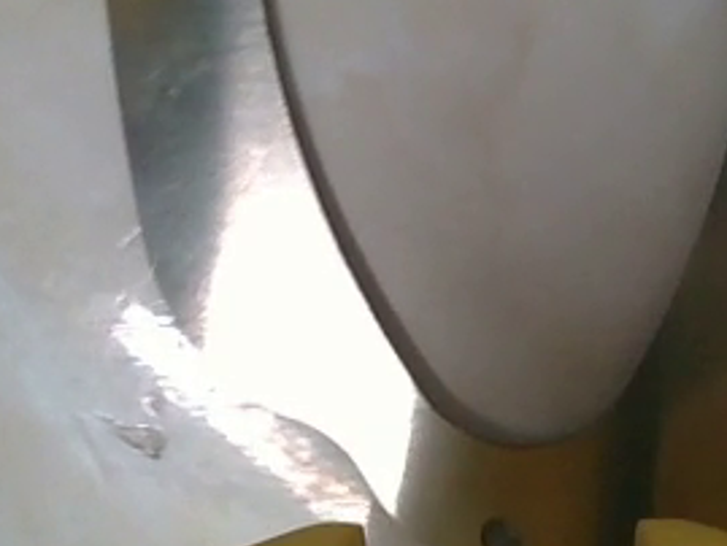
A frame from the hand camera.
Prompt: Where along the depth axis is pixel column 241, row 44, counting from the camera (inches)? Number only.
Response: 5

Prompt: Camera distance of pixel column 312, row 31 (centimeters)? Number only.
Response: 11

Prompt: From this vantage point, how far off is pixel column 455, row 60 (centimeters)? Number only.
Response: 11

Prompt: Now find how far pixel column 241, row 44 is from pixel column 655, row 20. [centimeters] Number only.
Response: 4

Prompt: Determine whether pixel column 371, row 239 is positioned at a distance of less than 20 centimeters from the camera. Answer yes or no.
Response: yes

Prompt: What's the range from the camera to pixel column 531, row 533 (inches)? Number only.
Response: 4

